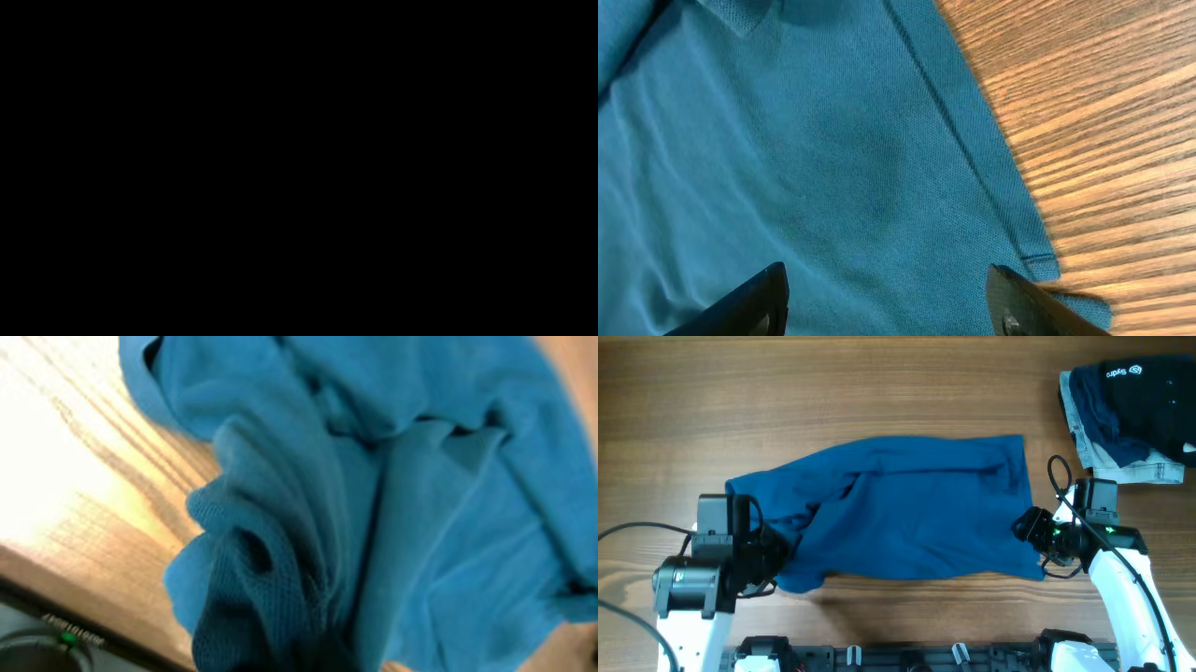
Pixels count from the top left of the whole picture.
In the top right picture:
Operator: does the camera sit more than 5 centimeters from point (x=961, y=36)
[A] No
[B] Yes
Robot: B
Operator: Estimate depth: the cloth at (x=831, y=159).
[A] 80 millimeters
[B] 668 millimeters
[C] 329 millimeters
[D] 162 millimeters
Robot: D
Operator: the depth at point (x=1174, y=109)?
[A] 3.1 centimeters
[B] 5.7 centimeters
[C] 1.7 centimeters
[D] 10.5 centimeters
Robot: D
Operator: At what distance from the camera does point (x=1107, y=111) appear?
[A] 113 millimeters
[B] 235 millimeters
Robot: A
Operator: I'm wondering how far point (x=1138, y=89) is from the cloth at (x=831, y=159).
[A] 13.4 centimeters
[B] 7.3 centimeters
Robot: A
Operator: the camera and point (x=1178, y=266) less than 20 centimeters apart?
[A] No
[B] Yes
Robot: B
